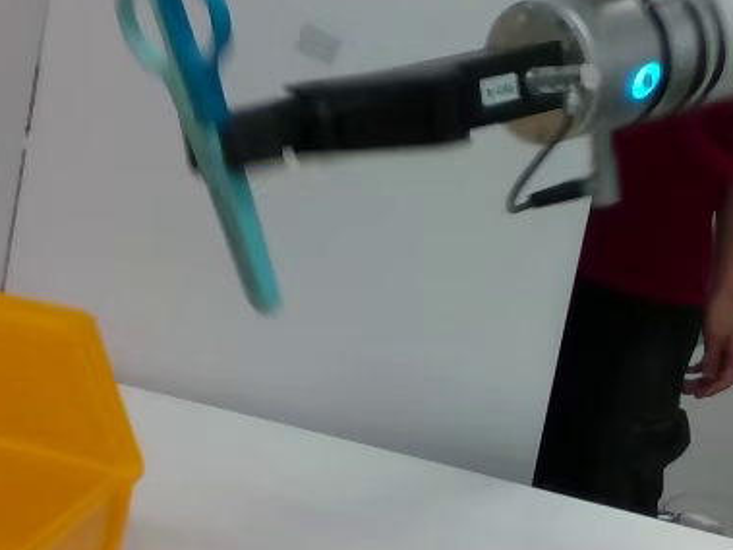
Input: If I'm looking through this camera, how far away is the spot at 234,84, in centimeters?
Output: 82.7 centimeters.
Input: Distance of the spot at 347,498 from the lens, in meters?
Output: That's 0.701 meters.
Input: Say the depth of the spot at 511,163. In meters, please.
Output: It's about 0.805 meters away.
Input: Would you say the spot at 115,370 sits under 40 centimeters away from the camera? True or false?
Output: False.
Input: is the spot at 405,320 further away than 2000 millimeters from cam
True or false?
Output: False.
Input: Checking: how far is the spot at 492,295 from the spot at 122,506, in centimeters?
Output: I get 38.1 centimeters.
